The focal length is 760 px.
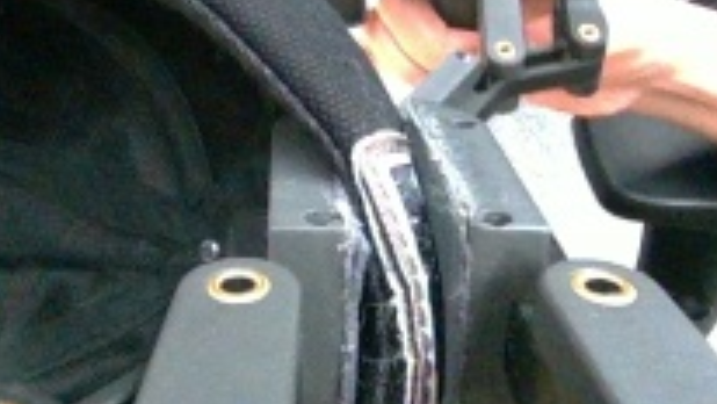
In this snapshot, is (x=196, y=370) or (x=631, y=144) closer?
(x=196, y=370)

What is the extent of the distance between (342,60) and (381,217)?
0.019 meters

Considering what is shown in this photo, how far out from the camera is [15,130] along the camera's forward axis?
0.171 metres

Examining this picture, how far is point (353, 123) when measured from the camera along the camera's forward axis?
0.084 m

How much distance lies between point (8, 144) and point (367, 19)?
0.144 m

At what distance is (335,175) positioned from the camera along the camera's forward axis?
8.6 cm

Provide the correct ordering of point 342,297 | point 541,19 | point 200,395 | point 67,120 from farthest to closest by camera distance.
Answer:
point 541,19 → point 67,120 → point 342,297 → point 200,395

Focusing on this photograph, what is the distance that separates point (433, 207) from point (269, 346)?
0.026 metres

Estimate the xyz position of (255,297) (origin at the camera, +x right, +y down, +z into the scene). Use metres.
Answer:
(-0.010, 0.009, 0.071)

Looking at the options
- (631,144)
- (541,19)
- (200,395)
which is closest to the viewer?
(200,395)

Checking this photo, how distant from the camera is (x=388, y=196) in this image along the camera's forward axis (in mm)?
82

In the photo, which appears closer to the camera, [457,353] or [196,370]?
[196,370]

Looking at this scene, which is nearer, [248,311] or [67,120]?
[248,311]

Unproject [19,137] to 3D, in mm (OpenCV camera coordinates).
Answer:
(-80, -15, 172)

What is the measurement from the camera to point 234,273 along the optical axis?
0.074 metres

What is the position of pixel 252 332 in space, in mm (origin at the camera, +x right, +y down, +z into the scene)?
(-9, 11, 67)

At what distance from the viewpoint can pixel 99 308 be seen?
17.1cm

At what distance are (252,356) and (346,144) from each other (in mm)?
28

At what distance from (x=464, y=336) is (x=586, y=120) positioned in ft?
1.162

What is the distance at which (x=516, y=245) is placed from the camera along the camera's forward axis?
7.9 cm

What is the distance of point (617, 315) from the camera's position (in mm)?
70

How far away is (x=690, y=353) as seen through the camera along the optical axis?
65 millimetres
